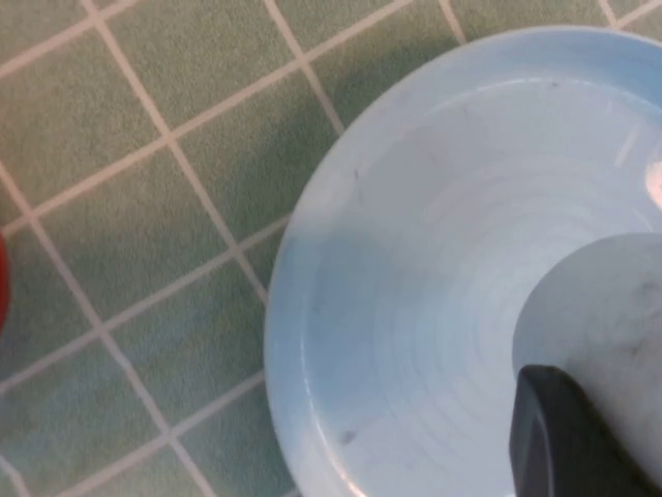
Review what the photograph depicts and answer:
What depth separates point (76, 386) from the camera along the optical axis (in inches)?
9.64

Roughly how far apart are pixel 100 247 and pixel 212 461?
95 mm

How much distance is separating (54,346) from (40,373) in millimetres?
12

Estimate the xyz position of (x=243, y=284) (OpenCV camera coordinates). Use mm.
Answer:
(-36, 12, 250)

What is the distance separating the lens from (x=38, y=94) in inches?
9.21

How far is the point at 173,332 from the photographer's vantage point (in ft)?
0.812

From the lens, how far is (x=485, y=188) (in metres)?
0.237

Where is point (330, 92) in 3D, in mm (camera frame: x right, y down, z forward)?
(-1, -63, 243)

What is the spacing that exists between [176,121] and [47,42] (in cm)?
5.3

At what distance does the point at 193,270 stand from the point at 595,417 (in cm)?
18.0

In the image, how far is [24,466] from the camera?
245 millimetres

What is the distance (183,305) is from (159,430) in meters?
0.050

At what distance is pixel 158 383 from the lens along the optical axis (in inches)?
9.80

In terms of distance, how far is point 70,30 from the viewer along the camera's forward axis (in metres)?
0.234

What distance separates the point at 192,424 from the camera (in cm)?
25.1

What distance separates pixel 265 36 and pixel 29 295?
13.3cm

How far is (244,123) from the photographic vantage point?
24.6 centimetres

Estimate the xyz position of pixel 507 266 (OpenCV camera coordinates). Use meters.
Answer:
(0.066, 0.005, 0.240)
